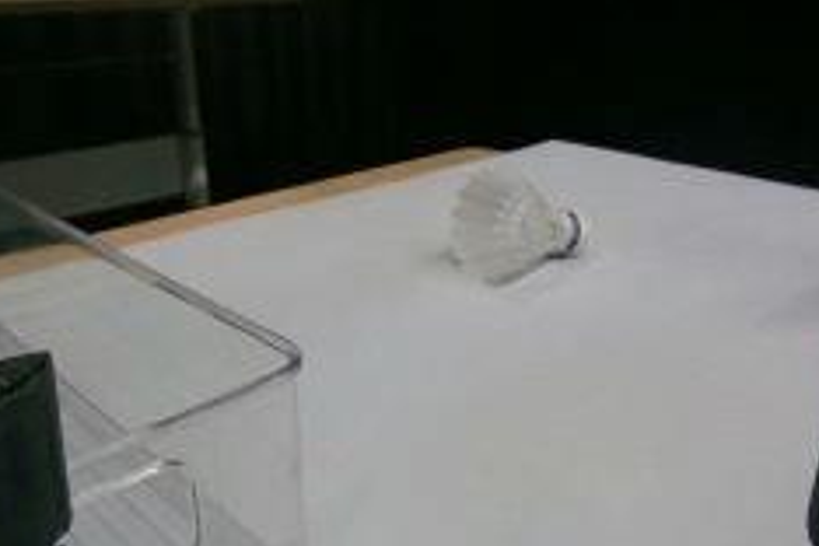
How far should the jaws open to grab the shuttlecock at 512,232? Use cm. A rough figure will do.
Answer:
6 centimeters
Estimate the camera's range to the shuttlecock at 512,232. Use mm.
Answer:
Its depth is about 437 millimeters.
